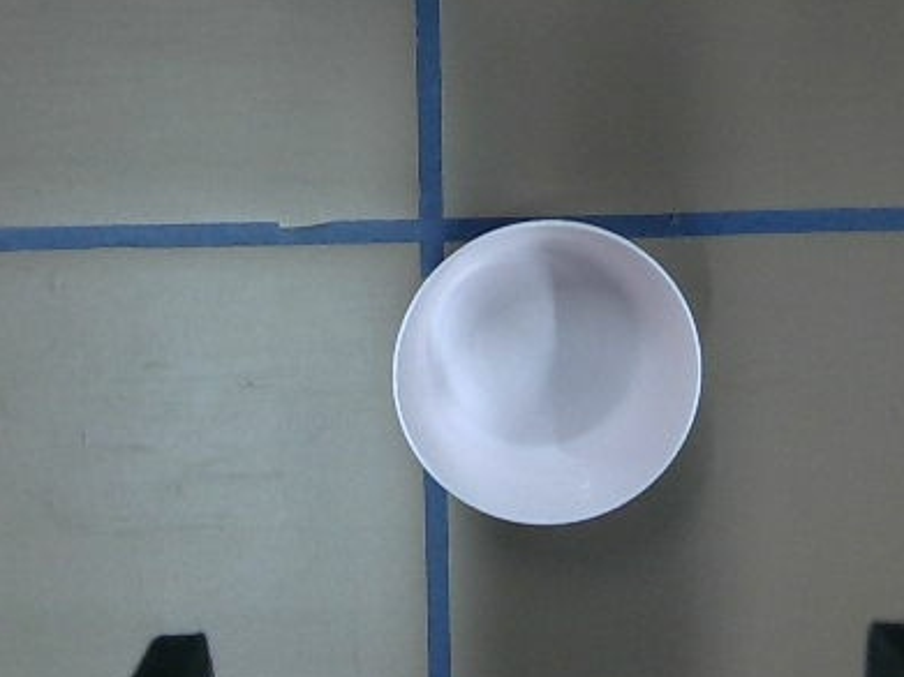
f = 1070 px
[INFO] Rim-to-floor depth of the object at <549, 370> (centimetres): 4.2
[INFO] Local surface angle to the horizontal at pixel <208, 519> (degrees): 0
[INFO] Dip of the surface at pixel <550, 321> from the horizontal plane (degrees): 2
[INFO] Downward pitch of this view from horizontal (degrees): 77
